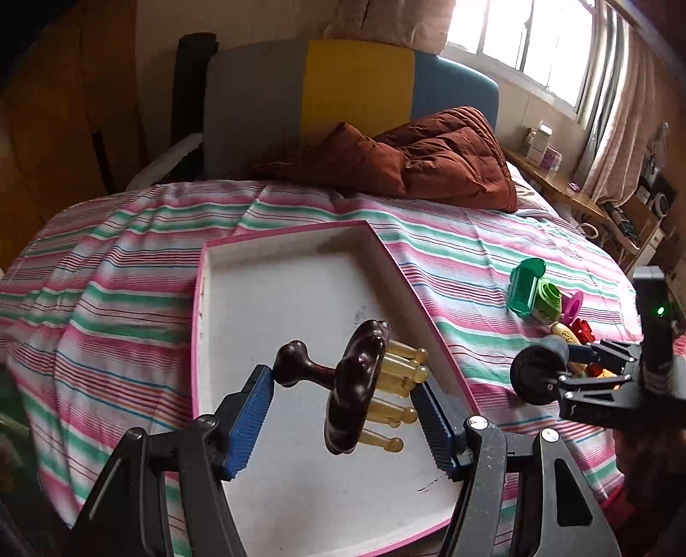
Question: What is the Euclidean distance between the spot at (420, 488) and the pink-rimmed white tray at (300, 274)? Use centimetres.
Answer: 22.6 centimetres

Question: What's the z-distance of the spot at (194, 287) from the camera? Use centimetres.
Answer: 25.3 centimetres

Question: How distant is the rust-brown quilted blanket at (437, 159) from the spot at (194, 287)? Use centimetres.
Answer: 44.0 centimetres

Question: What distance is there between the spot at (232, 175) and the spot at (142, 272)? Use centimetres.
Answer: 75.8 centimetres

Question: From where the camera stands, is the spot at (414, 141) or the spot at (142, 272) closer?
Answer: the spot at (142, 272)

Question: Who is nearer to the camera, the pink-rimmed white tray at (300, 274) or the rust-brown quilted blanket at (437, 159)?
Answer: the pink-rimmed white tray

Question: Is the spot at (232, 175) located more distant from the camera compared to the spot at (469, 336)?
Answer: yes

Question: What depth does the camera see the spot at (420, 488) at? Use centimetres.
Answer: 14.6 centimetres

